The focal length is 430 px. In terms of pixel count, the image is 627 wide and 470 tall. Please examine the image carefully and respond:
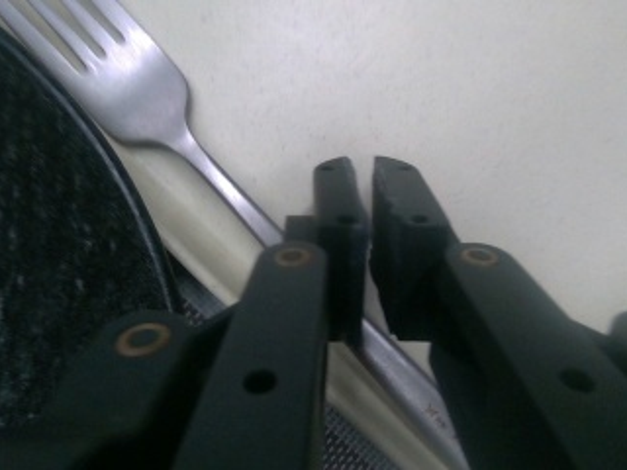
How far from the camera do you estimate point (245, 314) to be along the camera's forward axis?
6.6 cm

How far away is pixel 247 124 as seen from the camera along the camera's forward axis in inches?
4.27

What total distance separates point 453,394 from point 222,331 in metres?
0.04

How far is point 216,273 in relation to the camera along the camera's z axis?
0.11 meters

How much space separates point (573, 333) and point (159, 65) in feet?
0.34

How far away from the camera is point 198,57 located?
107mm

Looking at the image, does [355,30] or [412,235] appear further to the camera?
[355,30]

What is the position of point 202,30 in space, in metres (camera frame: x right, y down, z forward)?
(-0.027, -0.051, 0.107)

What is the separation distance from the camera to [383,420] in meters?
0.11

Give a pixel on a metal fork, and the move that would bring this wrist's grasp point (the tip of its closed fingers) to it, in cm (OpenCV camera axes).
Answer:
(138,83), offset (-5.3, -3.3, -0.2)

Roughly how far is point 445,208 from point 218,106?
0.06 meters

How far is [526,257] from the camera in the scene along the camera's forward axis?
0.377ft

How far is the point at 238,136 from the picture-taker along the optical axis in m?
0.11

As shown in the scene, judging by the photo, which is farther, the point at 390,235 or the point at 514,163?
the point at 514,163

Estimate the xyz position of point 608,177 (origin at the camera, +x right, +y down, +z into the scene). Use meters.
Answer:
(0.085, -0.017, 0.118)

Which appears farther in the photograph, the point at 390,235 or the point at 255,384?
the point at 390,235

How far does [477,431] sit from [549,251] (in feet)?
0.23

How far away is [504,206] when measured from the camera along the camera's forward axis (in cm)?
11.4
